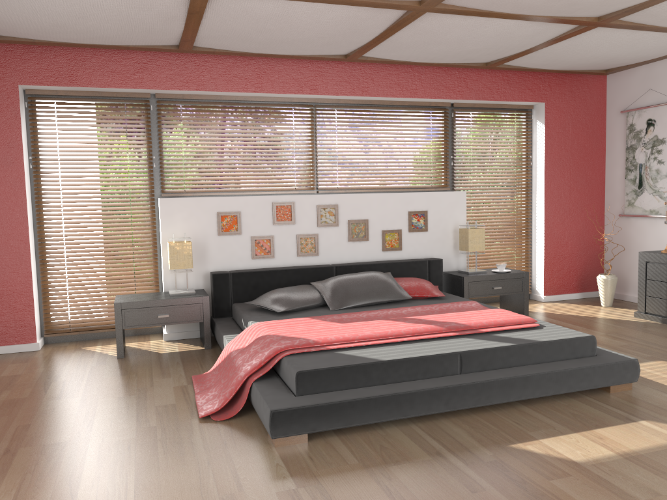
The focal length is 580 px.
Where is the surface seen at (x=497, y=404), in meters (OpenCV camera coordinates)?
(0.91, 0.86, 3.19)

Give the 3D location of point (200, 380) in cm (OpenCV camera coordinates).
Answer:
(-85, 84, 370)

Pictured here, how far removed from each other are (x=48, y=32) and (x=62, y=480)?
117 inches

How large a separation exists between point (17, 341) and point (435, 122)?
4269 mm

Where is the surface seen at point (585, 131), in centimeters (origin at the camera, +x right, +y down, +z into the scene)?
(270, -127, 621)

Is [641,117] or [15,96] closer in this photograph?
[15,96]

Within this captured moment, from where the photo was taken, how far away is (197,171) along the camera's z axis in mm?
5125

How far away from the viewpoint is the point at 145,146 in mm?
4980

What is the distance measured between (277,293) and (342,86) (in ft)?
6.90

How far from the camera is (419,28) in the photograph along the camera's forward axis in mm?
4150

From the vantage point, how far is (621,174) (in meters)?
6.12

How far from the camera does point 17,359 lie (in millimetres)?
4412

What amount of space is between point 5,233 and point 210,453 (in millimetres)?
2940

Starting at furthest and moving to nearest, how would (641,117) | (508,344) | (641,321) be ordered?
(641,117), (641,321), (508,344)

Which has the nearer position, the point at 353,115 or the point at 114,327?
the point at 114,327

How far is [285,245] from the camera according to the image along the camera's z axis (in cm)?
515

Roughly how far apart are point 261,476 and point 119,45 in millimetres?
3470

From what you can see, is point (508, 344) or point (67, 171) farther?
point (67, 171)

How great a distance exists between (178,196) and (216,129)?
0.70 m

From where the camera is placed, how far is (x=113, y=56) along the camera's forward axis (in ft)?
15.4

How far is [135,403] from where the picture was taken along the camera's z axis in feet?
11.0

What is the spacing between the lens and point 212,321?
4831mm

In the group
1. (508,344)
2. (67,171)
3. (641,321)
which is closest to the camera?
(508,344)
